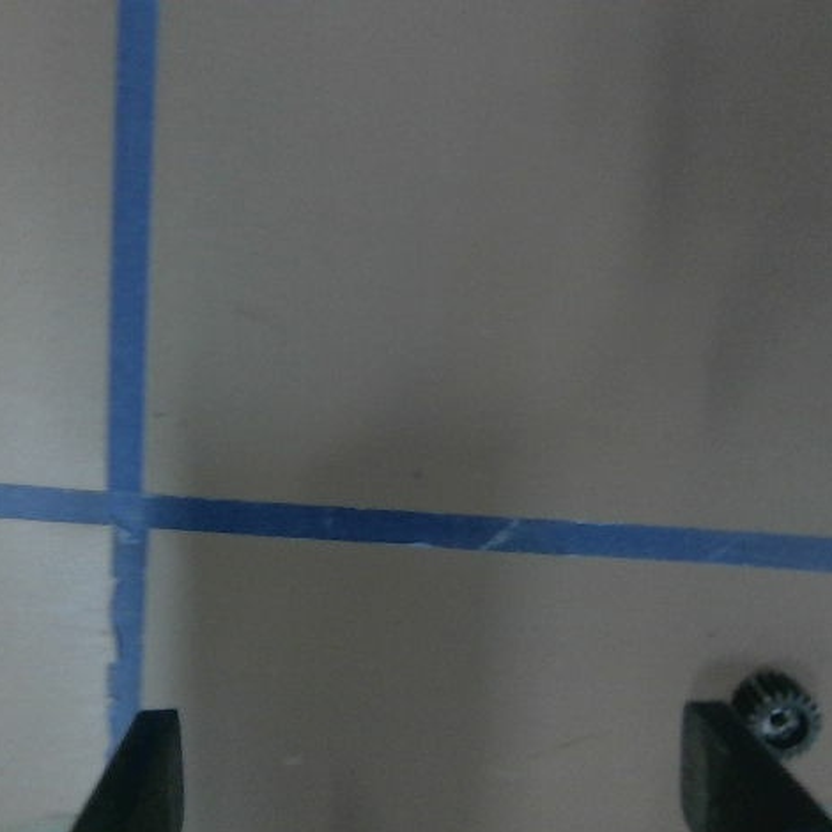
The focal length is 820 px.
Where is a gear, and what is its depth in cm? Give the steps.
Location: (772, 705)
Endpoints: (748, 678), (810, 745)
Span in pixels = sqrt((810 - 748)**2 + (745 - 678)**2) = 91 px
Actual span ~ 2.5 cm
Distance from the camera = focal length * actual span / span in pixels = 820 * 2.5 / 91 = 22.5 cm
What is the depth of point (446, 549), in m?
0.216
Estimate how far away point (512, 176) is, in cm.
20.1
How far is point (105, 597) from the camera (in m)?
0.220
